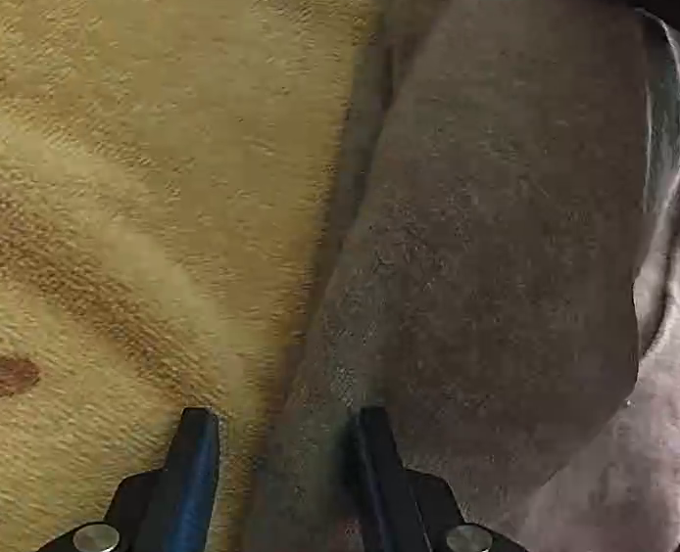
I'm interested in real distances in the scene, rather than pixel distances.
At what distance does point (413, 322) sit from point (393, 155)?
0.144ft

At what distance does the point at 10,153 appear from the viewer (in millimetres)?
108

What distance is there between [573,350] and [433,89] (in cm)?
8.0

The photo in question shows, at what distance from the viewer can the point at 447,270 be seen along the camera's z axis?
15.1 centimetres

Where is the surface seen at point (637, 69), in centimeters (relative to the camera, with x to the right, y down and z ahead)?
(8.4, -5.6, 14.7)

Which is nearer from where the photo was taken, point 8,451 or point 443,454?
point 8,451

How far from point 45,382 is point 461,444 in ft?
0.338

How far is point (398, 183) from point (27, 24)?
0.099 m

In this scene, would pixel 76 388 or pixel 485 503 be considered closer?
pixel 76 388

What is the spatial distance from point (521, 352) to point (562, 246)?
0.030 meters

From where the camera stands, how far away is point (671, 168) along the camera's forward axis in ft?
0.518

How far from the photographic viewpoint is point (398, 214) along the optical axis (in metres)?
0.153

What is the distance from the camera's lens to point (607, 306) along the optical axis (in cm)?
15.5

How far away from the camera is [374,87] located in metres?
0.176

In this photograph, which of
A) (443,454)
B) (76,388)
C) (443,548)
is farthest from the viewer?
(443,454)

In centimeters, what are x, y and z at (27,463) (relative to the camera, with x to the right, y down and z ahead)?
(-6.3, 3.9, 10.7)

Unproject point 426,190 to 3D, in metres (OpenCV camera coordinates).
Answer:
(0.022, -0.022, 0.153)

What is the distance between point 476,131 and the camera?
0.155 meters

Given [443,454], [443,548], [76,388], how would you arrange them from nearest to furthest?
[443,548] → [76,388] → [443,454]

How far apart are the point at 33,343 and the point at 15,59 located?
0.202ft

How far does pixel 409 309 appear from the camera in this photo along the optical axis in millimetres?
151

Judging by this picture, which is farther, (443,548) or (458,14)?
(458,14)

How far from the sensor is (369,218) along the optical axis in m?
0.155
